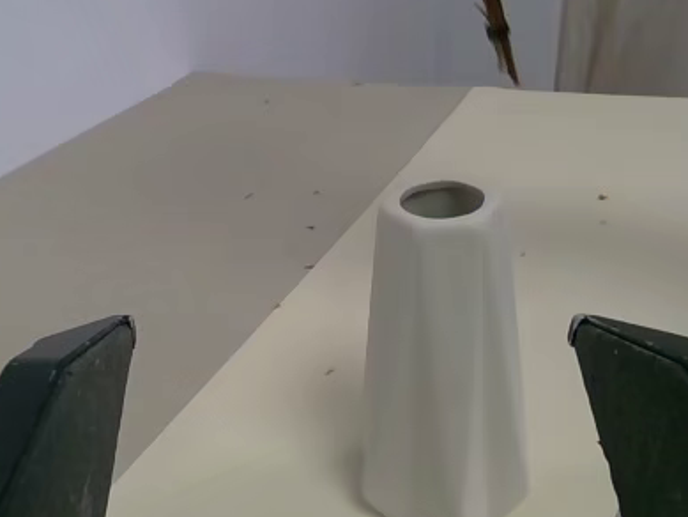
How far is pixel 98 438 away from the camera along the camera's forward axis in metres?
0.081

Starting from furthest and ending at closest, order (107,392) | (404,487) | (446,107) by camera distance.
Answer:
(446,107)
(404,487)
(107,392)

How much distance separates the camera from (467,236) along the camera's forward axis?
0.765ft

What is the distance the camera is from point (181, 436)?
34.7 centimetres

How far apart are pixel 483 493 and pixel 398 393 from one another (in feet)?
0.191

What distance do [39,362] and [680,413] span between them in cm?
7.0

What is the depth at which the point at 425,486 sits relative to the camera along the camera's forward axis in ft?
0.890

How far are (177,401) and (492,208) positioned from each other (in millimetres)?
214

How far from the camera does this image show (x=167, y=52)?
2.864ft

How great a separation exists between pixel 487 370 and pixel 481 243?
0.167 ft

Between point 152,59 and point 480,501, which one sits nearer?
point 480,501

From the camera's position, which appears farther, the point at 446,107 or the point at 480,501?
the point at 446,107

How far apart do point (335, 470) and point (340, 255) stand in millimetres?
195

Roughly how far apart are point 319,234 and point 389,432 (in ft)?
0.865

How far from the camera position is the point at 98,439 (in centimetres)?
8.1

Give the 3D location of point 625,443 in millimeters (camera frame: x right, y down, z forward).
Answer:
(36, 24, 91)

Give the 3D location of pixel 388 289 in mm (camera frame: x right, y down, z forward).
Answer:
(15, 11, 246)

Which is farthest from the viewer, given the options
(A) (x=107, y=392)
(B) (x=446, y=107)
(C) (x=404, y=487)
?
(B) (x=446, y=107)

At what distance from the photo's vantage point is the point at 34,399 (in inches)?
2.63

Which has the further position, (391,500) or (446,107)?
(446,107)

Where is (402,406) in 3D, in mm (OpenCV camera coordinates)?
(21, 55, 261)

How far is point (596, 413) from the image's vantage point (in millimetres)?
100

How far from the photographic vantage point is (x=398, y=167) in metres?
0.618
